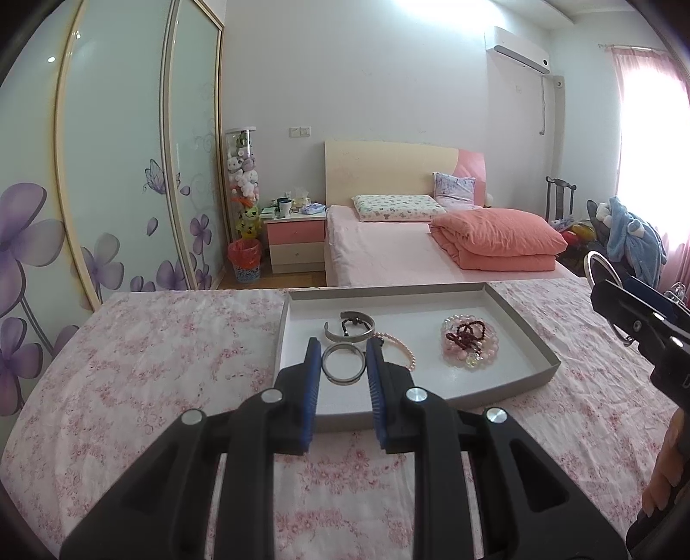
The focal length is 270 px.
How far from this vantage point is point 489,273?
1.16 metres

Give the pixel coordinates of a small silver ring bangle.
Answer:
[343, 378]

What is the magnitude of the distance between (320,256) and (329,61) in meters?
1.66

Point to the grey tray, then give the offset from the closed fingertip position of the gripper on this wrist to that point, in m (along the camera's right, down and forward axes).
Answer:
(528, 329), offset (0.253, 0.031, 0.164)

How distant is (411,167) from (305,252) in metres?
1.13

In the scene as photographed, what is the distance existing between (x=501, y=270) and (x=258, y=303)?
1182 mm

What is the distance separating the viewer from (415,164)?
2.03 metres

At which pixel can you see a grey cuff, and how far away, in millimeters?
(349, 329), 346 millimeters

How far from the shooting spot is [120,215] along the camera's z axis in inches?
31.30

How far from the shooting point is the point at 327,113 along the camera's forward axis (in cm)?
183.7

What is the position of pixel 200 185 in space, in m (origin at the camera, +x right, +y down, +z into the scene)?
(-1.003, -0.668, 1.574)

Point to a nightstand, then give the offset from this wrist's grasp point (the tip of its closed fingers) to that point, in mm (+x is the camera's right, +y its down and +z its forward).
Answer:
(294, 241), offset (-370, -336, 1818)

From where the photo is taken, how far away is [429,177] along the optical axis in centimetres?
208.6

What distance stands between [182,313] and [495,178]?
277.3 cm

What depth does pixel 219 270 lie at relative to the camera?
6.433 ft

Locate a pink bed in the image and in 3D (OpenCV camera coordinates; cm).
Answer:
[389, 255], at (22.8, -13.2, 133.0)

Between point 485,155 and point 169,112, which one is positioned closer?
point 169,112

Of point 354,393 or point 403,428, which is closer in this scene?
point 403,428

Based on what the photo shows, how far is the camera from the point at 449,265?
1.25m

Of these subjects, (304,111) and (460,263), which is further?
(304,111)

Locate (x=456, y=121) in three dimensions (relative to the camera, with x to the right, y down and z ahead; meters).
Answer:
(1.021, -1.447, 1.927)

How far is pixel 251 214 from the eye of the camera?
194.6cm
